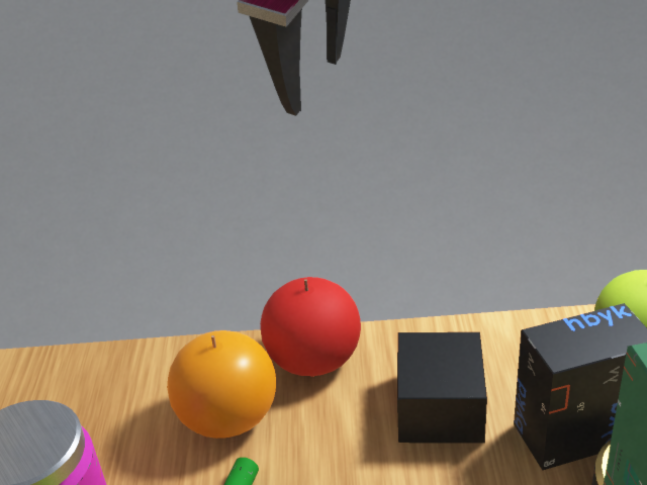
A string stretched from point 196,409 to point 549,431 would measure 249 millimetres.
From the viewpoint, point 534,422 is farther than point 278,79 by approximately 240 millimetres.
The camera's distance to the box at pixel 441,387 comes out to 623 millimetres.
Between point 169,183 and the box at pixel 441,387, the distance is 2286 millimetres.
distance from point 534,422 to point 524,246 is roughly 1839 millimetres
